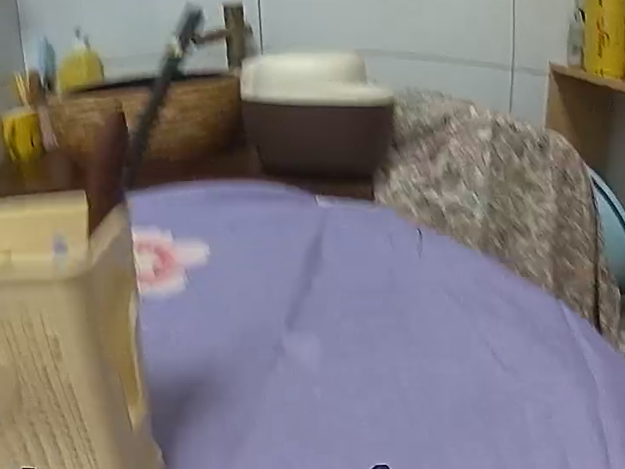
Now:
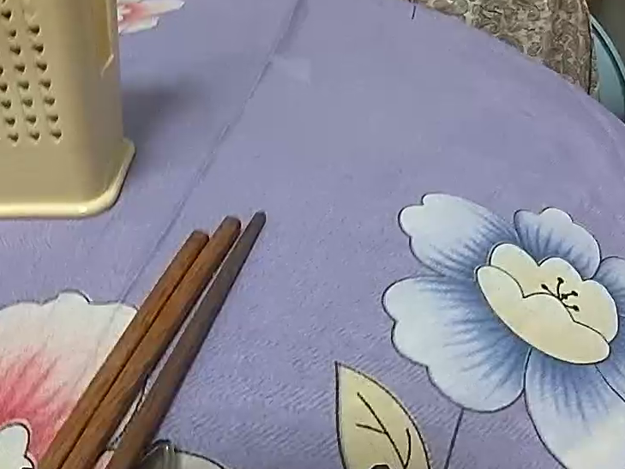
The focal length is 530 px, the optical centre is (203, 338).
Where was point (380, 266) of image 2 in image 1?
out of view
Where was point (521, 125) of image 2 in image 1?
[504, 387]
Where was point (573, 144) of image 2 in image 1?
[552, 397]
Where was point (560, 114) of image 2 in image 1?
[545, 358]
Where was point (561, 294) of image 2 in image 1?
out of view
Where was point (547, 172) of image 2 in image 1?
[519, 444]
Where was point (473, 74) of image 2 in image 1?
[467, 326]
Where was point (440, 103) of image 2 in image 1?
[430, 377]
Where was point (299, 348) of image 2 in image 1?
out of view
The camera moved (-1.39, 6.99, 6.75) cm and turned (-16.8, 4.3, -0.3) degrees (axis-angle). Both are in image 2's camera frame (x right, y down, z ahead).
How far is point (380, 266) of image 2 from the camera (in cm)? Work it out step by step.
Match in image 1: out of view, so can't triangulate
Depth: about 18.6 cm
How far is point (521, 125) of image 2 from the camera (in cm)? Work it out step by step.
Match in image 1: (504, 387)
Lens distortion: too large to triangulate
Depth: about 26.4 cm
